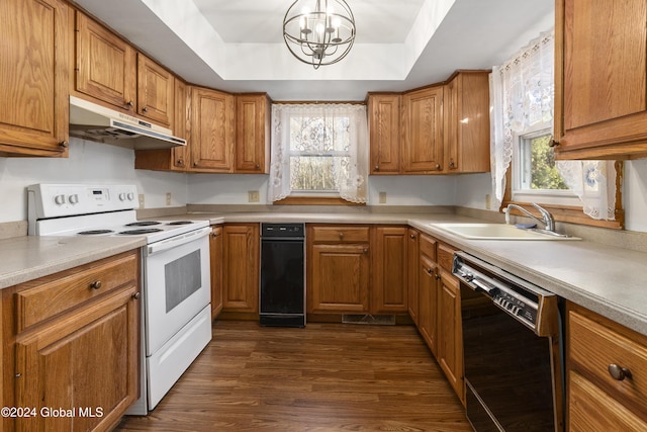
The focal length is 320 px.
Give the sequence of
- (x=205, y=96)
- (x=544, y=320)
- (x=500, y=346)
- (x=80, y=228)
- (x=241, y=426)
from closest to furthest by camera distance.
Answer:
1. (x=544, y=320)
2. (x=500, y=346)
3. (x=241, y=426)
4. (x=80, y=228)
5. (x=205, y=96)

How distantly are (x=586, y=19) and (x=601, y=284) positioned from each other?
36.3 inches

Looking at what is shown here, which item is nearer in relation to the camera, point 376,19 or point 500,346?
point 500,346

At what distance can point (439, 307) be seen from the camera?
6.34 feet

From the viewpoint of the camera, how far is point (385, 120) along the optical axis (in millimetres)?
2971

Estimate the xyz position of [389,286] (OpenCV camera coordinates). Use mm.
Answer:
(552, 590, 2691)

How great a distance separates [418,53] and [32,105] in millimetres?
2206

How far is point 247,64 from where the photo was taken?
106 inches

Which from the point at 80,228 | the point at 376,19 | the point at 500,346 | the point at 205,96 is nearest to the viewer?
the point at 500,346

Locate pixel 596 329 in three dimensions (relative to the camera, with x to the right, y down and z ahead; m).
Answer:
(0.65, 0.27, 0.77)

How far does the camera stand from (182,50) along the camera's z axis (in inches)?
86.0

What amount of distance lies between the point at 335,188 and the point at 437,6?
1.80 metres

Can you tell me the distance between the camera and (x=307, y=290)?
8.95 ft

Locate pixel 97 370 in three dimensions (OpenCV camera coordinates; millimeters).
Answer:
(-912, 624, 1303)

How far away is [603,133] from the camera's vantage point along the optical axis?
1.06 metres

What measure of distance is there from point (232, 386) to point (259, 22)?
247cm

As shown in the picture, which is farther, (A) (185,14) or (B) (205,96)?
(B) (205,96)

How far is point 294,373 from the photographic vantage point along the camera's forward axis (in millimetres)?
2002

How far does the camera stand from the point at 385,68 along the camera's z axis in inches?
105

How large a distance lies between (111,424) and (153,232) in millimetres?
902

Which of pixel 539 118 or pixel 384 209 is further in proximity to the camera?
pixel 384 209

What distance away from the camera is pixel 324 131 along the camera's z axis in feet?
10.6

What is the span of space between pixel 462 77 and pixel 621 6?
160 centimetres
